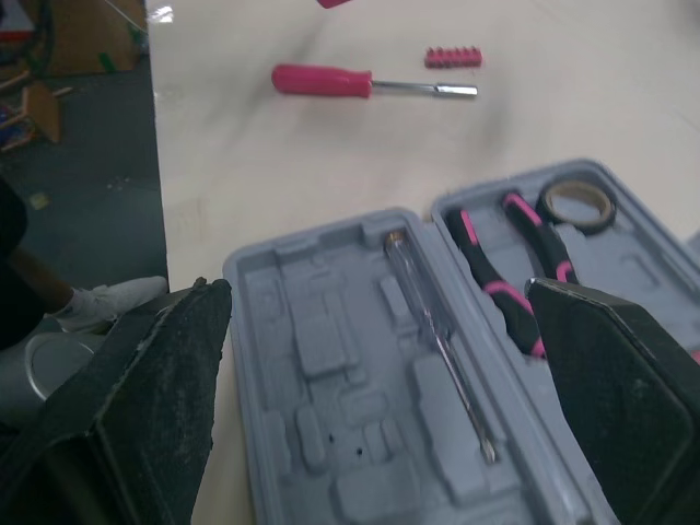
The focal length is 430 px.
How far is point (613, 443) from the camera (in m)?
0.069
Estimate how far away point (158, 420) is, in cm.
6.2
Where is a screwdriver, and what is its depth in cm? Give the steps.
Location: (322, 81)
Edge pixels: (271, 77), (475, 91)
Apparent span = sqrt((475 - 271)^2 + (91 - 77)^2) = 204 px
True span: about 16.8 cm
Distance = focal length * true span / apparent span = 430 * 16.8 / 204 = 35.4 cm
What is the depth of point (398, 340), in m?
0.215
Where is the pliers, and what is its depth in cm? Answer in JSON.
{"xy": [536, 230], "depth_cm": 24.6}
